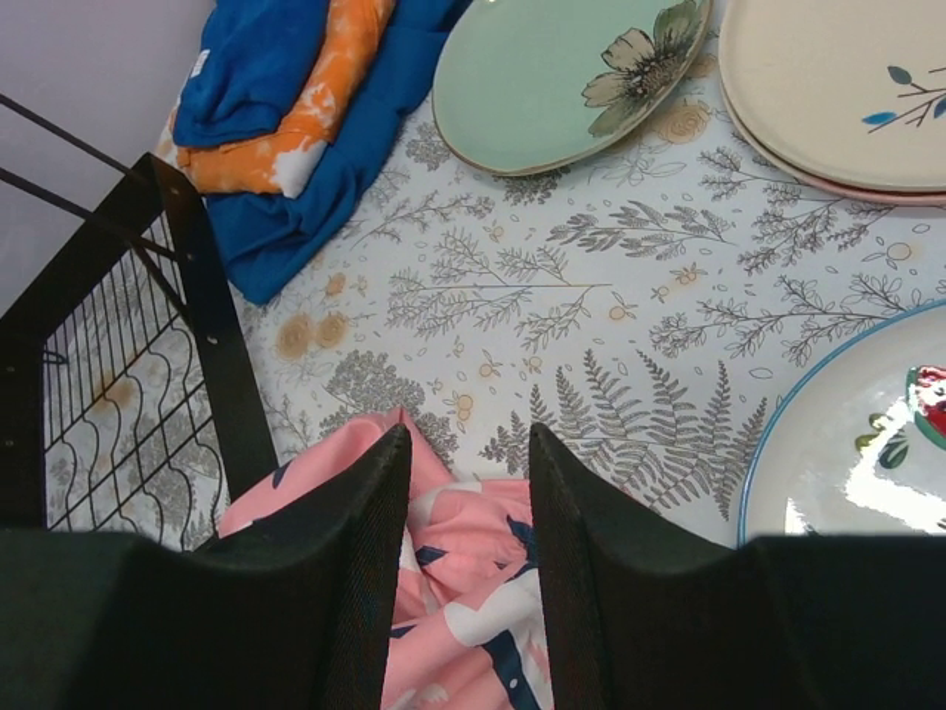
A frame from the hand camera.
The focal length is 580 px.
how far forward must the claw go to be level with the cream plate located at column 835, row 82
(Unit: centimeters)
21.2

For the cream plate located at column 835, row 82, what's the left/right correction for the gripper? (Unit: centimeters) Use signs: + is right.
18.2

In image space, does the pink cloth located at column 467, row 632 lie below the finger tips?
yes

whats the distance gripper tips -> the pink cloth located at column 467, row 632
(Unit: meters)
0.121

